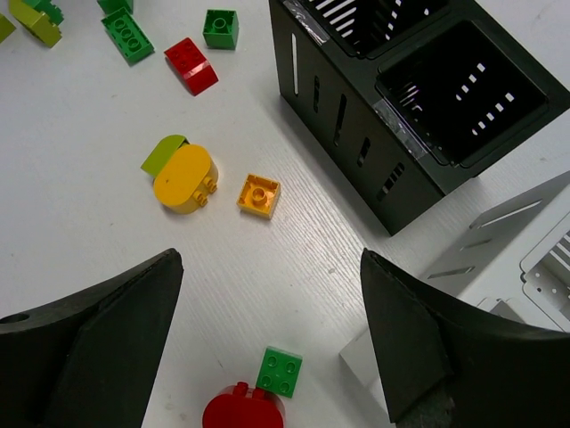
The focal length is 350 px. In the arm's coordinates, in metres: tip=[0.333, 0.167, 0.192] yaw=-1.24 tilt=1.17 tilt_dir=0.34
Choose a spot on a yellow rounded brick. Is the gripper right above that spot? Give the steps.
Yellow rounded brick: pixel (184, 183)
Where the gripper would land: (284, 291)
Offset right in the picture ~ -0.091 m
Offset up in the picture ~ 0.094 m
Picture right, in the arm's axes = (cos(yaw), sin(yaw)) = (cos(-1.24), sin(-1.24)) = (0.325, -0.946)
Picture up, in the arm's axes = (-sin(yaw), cos(yaw)) = (0.946, 0.325)
Move = offset right * picture right + offset up * picture up = -0.091 * (0.325, -0.946) + 0.094 * (0.946, 0.325) = (0.059, 0.117) m
Goal = tip + move = (0.333, 0.167) + (0.059, 0.117) = (0.392, 0.284) m
Length of the move = sqrt(0.059**2 + 0.117**2) = 0.131 m
Lined up (within 0.02 m)? 0.131 >= 0.02, so no
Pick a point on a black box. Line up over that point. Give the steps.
Black box: pixel (416, 93)
Where the gripper would land: (284, 291)
Offset right in the picture ~ 0.114 m
Offset up in the picture ~ 0.163 m
Picture right, in the arm's axes = (cos(yaw), sin(yaw)) = (cos(-1.24), sin(-1.24)) = (0.325, -0.946)
Picture up, in the arm's axes = (-sin(yaw), cos(yaw)) = (0.946, 0.325)
Move = offset right * picture right + offset up * picture up = 0.114 * (0.325, -0.946) + 0.163 * (0.946, 0.325) = (0.191, -0.055) m
Goal = tip + move = (0.333, 0.167) + (0.191, -0.055) = (0.524, 0.112) m
Length of the move = sqrt(0.191**2 + (-0.055)**2) = 0.199 m
Lined up to begin with (within 0.02 m)? 0.199 >= 0.02, so no
